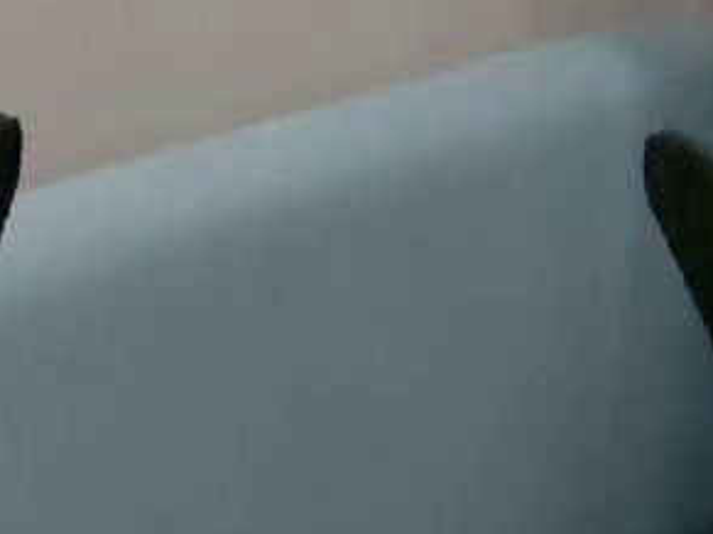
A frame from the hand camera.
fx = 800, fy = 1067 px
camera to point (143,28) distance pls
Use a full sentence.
Point (143,28) lies at roughly 61.1 centimeters from the camera.
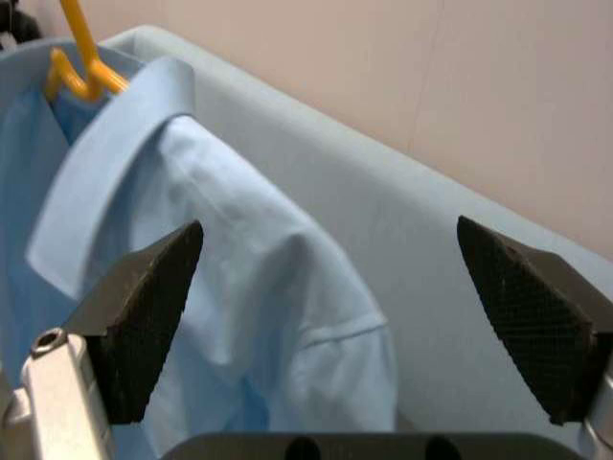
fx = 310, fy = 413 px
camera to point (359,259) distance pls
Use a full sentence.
Point (359,259) lies at roughly 70.2 centimeters from the camera.
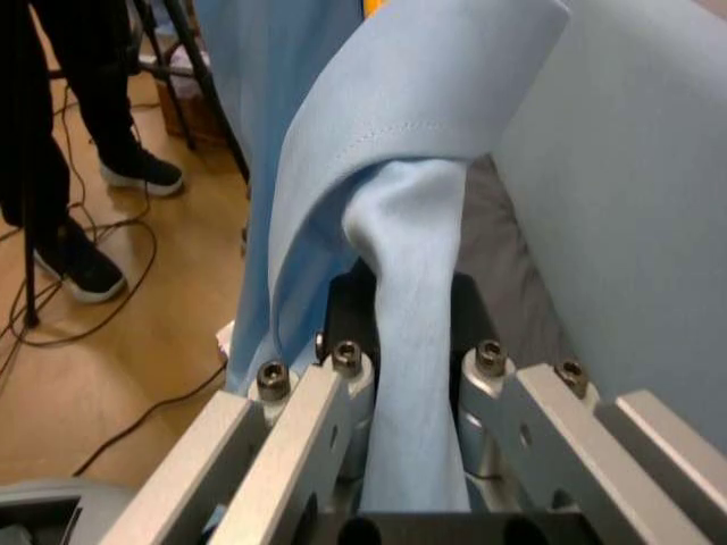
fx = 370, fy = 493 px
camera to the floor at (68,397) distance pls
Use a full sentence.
The floor at (68,397) lies at roughly 94.5 centimeters from the camera.
